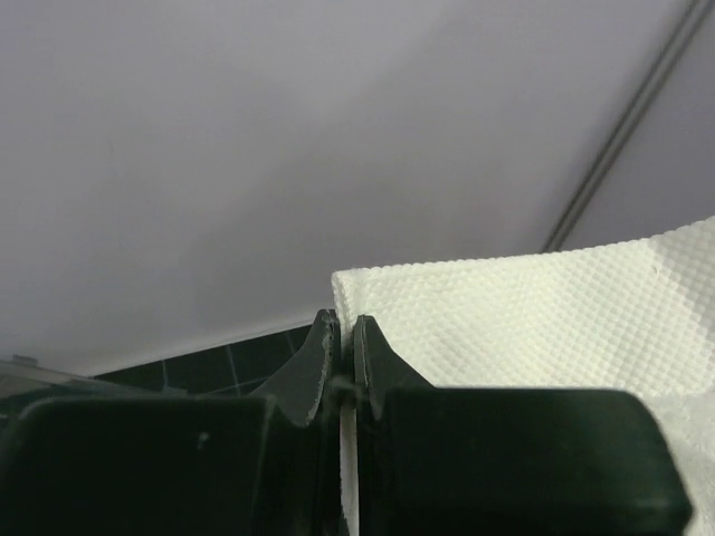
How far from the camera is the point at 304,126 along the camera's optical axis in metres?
0.547

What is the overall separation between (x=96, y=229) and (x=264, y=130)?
23.8 centimetres

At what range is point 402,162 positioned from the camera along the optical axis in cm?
65.0

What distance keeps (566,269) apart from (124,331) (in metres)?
0.655

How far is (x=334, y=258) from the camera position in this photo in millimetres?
735

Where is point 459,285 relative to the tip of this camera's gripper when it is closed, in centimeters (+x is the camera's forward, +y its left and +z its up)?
(3.7, -4.6, 1.2)

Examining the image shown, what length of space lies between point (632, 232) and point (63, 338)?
97.5 centimetres

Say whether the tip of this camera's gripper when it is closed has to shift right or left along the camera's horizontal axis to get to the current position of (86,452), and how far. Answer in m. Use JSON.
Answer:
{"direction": "left", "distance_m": 0.016}

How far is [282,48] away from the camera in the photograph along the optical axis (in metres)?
0.474

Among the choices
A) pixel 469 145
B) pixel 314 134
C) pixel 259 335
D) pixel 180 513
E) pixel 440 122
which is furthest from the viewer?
pixel 259 335

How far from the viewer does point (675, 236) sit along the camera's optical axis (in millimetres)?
195

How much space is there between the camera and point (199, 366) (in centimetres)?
72.5

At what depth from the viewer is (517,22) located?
56.3cm

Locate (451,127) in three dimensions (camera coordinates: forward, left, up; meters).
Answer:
(0.641, -0.137, 0.209)

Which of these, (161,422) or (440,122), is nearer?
(161,422)

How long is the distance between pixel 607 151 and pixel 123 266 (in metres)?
0.834

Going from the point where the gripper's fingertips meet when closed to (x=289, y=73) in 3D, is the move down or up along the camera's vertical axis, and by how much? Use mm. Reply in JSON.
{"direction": "up", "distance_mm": 242}

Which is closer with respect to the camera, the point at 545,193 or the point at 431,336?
the point at 431,336

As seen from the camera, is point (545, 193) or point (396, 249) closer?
point (396, 249)

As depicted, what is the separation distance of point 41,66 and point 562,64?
64.8 centimetres

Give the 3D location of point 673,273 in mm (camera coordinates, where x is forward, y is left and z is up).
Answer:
(195, -141, -1)

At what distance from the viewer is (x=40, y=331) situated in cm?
60.5

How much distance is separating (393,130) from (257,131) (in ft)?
0.618

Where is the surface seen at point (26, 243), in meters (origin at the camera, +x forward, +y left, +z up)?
(0.509, 0.390, 0.031)

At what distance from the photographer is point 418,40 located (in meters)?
0.529

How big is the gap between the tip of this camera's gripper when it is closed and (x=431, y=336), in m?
0.043

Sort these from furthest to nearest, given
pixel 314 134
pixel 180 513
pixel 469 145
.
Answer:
pixel 469 145, pixel 314 134, pixel 180 513
